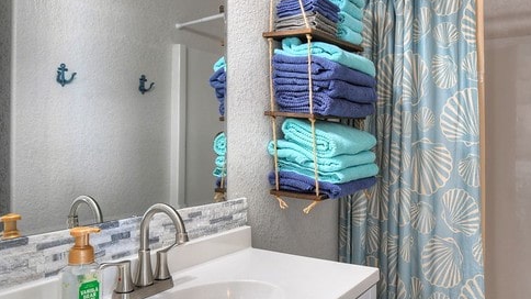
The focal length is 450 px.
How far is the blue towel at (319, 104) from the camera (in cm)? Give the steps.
Opposite edges: (276, 99), (374, 112)
Actual size ≈ 30.9 cm
Size in pixels = √((374 − 276)² + (112 − 99)²) = 99 px
Distance from the camera = focal length × actual size ÷ size in pixels = 450 × 30.9 ÷ 99 = 140.5 cm
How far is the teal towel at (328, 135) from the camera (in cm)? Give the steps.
Opposite edges: (282, 133), (376, 143)
Actual size ≈ 29.7 cm
Size in pixels = √((376 − 282)² + (143 − 133)²) = 95 px
Distance from the camera = focal length × actual size ÷ size in pixels = 450 × 29.7 ÷ 95 = 140.7 cm
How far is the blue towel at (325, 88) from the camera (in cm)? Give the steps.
Opposite edges: (274, 84), (376, 94)
Actual size ≈ 31.7 cm
Size in pixels = √((376 − 274)² + (94 − 84)²) = 102 px
Distance from the camera = focal length × actual size ÷ size in pixels = 450 × 31.7 ÷ 102 = 139.9 cm
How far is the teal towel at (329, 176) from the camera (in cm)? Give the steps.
Opposite edges: (280, 171), (378, 173)
Actual size ≈ 31.1 cm
Size in pixels = √((378 − 280)² + (173 − 171)²) = 98 px
Distance from the camera = focal length × actual size ÷ size in pixels = 450 × 31.1 ÷ 98 = 142.8 cm
